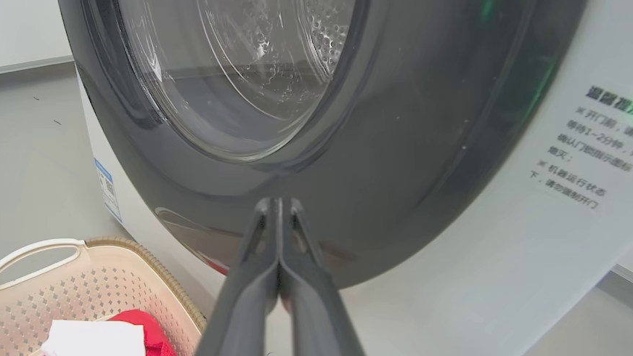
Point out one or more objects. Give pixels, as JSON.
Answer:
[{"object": "washing machine door", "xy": [418, 95]}]

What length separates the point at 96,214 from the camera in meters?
0.661

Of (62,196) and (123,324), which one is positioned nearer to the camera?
(123,324)

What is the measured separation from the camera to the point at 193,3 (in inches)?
13.70

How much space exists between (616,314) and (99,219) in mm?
1031

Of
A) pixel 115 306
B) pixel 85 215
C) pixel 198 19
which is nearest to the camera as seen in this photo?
pixel 198 19

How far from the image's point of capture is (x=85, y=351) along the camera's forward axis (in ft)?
1.151

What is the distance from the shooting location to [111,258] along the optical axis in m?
0.422

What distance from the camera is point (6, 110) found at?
943 millimetres

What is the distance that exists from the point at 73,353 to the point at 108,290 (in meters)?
0.096

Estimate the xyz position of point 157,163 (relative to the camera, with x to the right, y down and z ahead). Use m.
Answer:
(-0.172, -0.016, 0.364)

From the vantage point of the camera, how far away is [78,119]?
967 mm

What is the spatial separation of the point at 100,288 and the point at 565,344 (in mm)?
759

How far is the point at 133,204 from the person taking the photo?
1.670 feet

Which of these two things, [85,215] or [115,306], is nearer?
[115,306]

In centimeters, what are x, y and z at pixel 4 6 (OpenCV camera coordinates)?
(-86.3, -48.4, 88.0)

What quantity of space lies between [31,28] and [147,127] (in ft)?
3.143

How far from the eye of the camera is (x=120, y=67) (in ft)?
1.228
